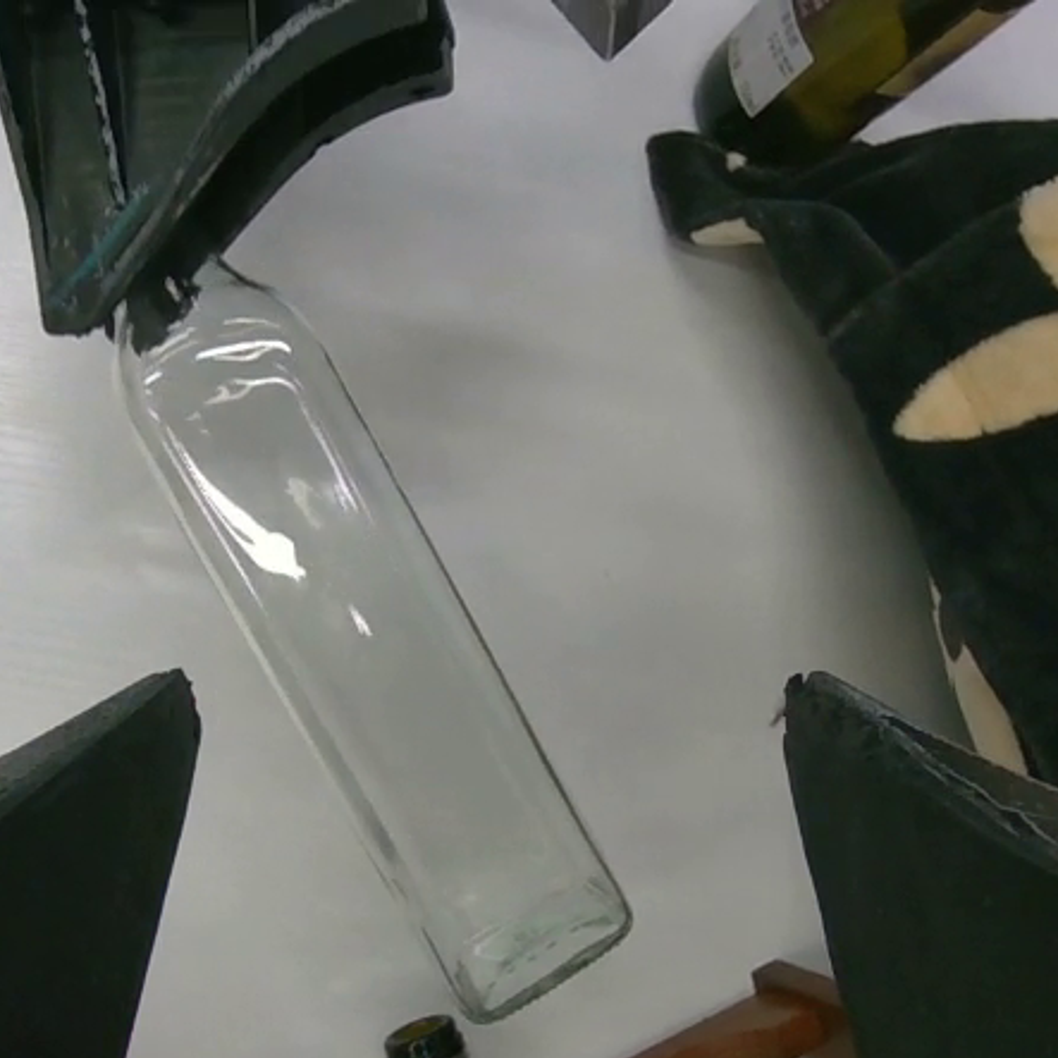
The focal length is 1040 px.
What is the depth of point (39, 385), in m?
0.376
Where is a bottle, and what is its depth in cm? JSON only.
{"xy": [290, 500], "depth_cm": 24.9}
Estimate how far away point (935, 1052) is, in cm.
9.8
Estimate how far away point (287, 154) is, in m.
0.281
